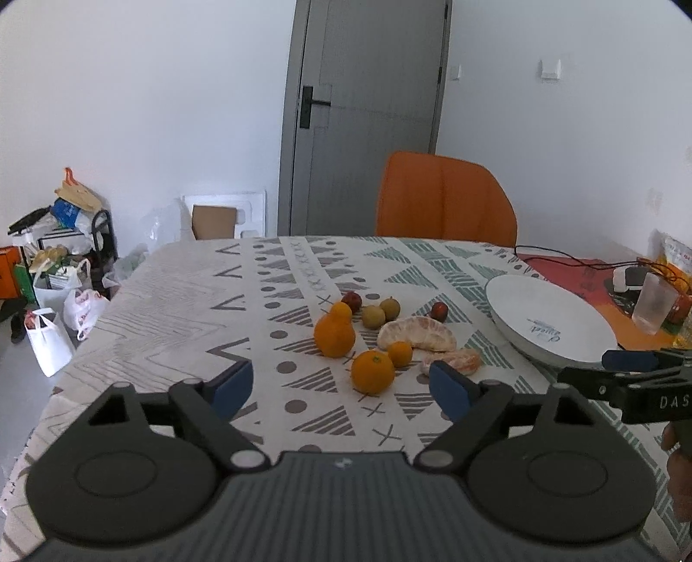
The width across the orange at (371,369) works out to 1.5 inches.
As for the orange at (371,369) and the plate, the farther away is the plate.
